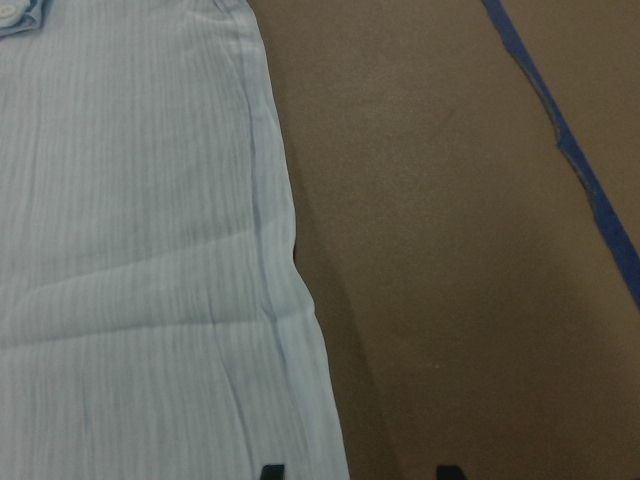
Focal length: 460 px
The distance between the lens and point [571, 389] is 0.172 metres.
Between point [493, 352] and point [130, 162], the greater distance from the camera belongs to point [130, 162].
In the depth comparison of point [42, 28] and point [334, 281], the closer one is point [334, 281].
From the lens, point [158, 245] is about 0.217 metres away.
